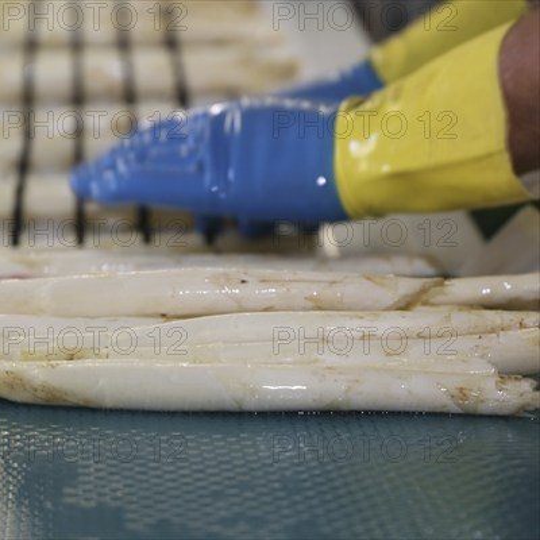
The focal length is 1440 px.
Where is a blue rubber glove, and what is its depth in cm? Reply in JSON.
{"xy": [227, 162], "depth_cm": 83.0}
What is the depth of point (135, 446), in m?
0.684
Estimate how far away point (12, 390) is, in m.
0.704
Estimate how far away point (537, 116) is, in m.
0.746
